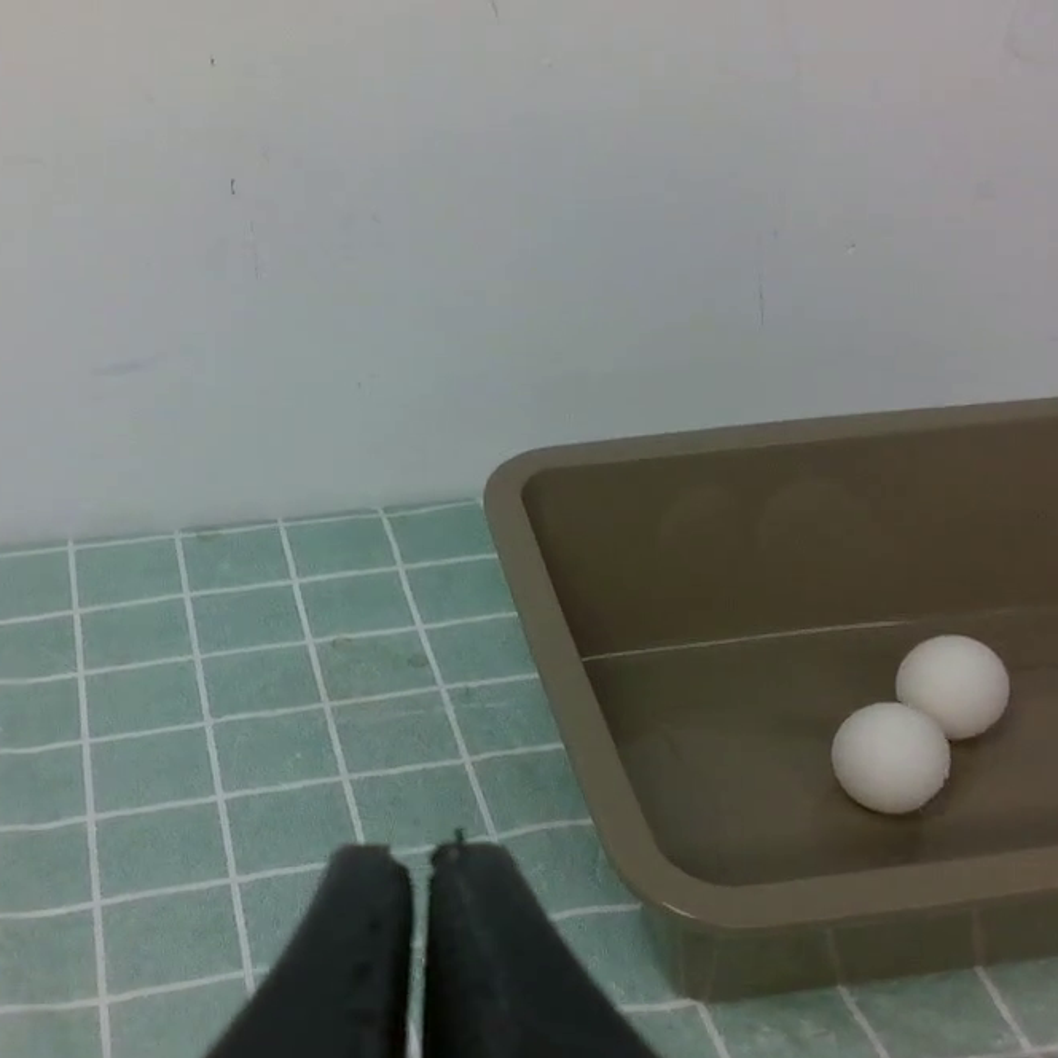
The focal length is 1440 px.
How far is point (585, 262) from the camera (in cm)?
62.0
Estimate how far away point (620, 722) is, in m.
0.565
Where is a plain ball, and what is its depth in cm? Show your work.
Location: (889, 751)
Edges: (865, 807), (914, 710)
Size in pixels = sqrt((914 - 865)^2 + (807 - 710)^2) = 109 px
Physical size ≈ 3.9 cm
Depth = focal length * physical size / size in pixels = 1440 * 3.9 / 109 = 51.5 cm
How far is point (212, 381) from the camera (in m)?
0.624
